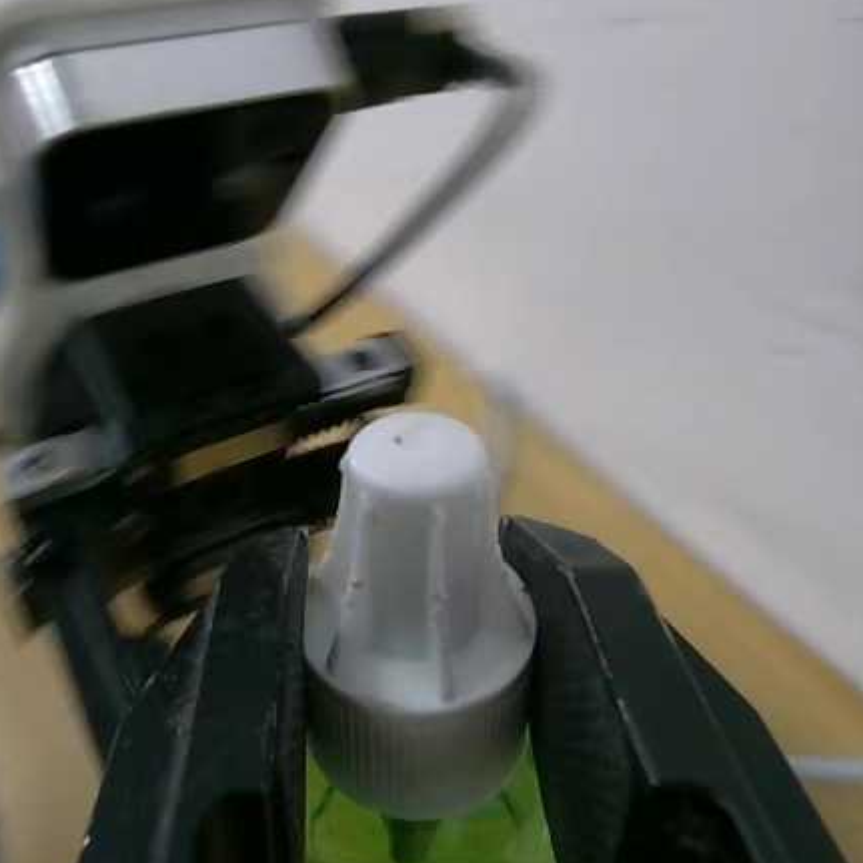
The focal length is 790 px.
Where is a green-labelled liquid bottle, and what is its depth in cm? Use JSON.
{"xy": [391, 737], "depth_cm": 7.8}
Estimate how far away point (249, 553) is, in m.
0.086
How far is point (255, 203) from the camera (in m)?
0.125
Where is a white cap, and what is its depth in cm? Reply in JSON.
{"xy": [417, 615], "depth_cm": 7.7}
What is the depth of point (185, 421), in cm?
12.8
